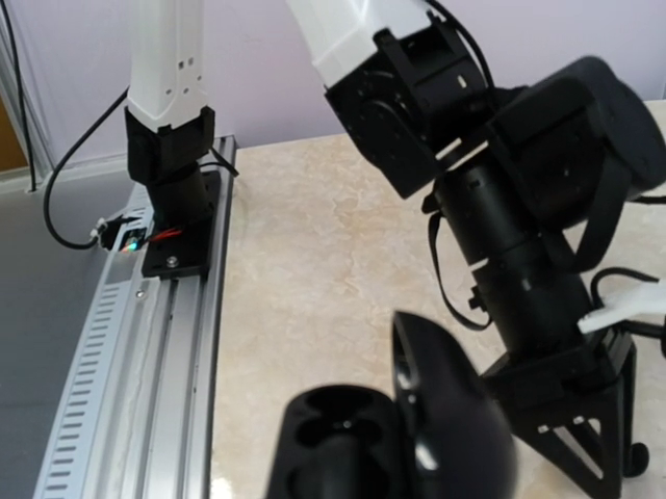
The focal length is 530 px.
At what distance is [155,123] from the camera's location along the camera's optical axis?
461 mm

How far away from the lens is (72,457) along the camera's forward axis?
35.7 cm

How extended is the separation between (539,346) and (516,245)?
0.055 m

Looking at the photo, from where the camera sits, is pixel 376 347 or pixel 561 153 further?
pixel 376 347

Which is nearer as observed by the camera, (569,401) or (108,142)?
(569,401)

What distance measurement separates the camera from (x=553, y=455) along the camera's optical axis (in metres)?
0.270

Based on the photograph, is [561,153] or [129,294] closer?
[561,153]

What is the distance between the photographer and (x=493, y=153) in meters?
0.263

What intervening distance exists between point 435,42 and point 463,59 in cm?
2.0

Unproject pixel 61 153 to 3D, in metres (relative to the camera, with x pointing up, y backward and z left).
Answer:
(0.148, -0.754, 0.406)

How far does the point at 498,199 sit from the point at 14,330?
1.519 feet

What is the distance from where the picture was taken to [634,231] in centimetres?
49.7

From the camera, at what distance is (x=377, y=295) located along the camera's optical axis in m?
0.466

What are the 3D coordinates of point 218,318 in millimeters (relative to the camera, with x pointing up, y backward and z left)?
(-62, -469, 99)

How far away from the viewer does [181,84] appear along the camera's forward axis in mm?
445

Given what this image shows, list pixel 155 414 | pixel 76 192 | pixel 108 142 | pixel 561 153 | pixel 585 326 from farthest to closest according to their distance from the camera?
pixel 108 142
pixel 76 192
pixel 155 414
pixel 585 326
pixel 561 153

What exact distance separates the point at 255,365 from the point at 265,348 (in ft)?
0.061

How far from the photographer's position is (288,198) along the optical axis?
0.614 m

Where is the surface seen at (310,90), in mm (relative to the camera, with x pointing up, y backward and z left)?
(228, -745, 25)

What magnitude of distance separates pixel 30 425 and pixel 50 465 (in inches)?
1.93

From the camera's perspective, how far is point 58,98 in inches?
27.62

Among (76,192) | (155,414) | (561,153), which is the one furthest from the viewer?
(76,192)

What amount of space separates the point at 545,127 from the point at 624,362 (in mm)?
146
